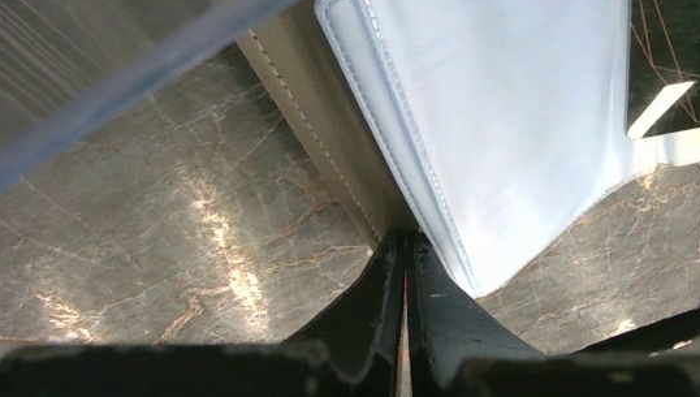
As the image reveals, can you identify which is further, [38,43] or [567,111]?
[567,111]

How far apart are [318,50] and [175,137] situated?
3.5 cm

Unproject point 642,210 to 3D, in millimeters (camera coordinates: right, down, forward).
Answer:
(96, 4, 176)

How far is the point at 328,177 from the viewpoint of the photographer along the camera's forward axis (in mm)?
126

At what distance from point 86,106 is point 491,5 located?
0.075 meters

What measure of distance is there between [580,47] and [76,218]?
0.365 ft

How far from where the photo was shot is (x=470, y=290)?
0.469 feet

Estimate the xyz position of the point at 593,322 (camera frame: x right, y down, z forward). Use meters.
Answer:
(0.100, 0.051, 0.223)

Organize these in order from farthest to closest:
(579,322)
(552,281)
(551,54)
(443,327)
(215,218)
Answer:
(579,322) → (552,281) → (215,218) → (551,54) → (443,327)

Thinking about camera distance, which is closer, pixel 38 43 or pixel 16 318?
pixel 38 43

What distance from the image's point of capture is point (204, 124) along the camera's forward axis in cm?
11.5

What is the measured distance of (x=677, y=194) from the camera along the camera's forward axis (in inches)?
6.89

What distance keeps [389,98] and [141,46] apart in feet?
0.144

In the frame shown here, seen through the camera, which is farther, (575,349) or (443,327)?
(575,349)

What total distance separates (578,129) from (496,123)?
0.027 metres

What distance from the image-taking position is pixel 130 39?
10.0cm

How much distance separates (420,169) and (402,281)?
0.022m

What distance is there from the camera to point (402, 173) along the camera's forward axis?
110 mm

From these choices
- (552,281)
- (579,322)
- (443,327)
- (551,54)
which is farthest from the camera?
(579,322)

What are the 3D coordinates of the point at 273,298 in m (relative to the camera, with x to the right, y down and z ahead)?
(-0.020, 0.027, 0.159)

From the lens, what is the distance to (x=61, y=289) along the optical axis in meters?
0.138

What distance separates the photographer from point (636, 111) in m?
0.129

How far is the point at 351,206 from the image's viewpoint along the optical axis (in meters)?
0.133
